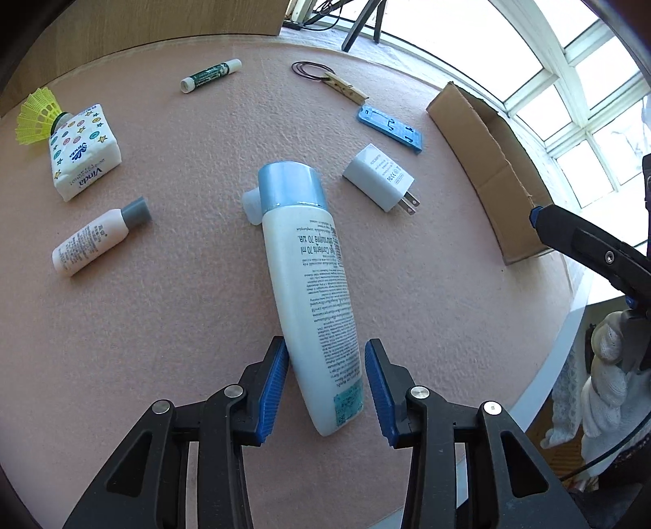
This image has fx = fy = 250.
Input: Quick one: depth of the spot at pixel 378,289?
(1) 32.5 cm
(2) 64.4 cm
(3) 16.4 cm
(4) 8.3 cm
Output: 3
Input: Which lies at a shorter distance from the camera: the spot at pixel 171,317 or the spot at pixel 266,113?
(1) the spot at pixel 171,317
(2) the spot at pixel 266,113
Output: 1
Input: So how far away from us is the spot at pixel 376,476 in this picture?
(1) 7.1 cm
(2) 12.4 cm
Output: 2
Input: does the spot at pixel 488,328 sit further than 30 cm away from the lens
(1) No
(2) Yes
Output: 1
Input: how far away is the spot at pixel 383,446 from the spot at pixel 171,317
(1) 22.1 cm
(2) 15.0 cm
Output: 2
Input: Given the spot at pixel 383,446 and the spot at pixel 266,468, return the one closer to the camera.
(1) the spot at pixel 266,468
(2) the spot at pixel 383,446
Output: 1
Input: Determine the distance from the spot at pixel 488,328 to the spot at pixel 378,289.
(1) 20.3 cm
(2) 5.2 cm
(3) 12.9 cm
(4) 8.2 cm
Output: 3
